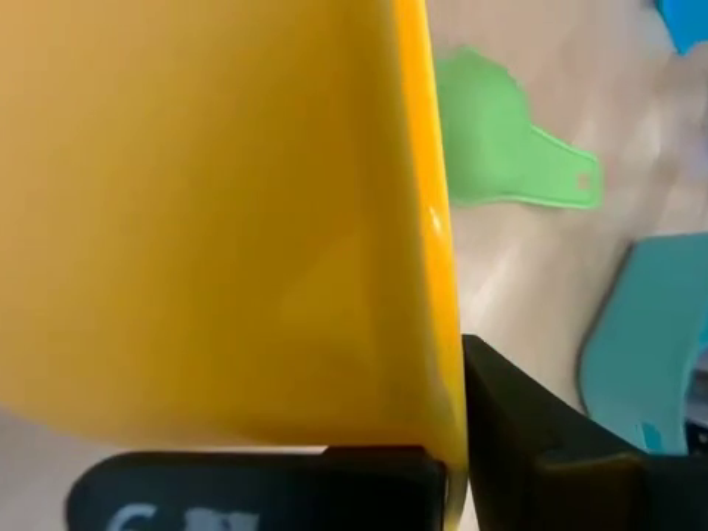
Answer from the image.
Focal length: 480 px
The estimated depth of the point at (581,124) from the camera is 26.7 cm.
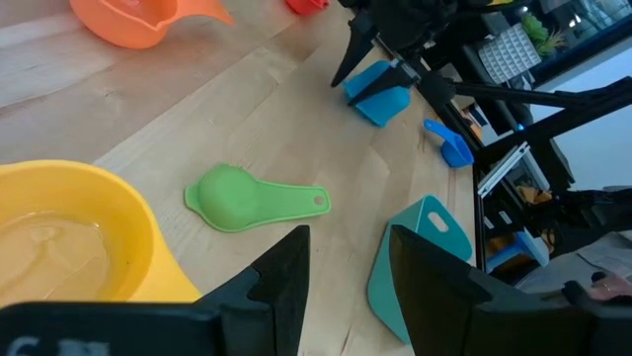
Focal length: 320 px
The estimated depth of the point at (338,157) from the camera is 39.5 cm.
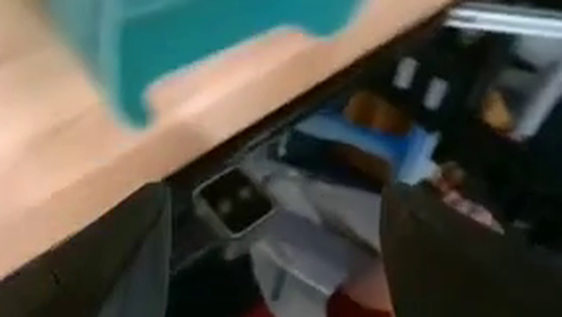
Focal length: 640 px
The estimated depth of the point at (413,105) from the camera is 82.8 cm.
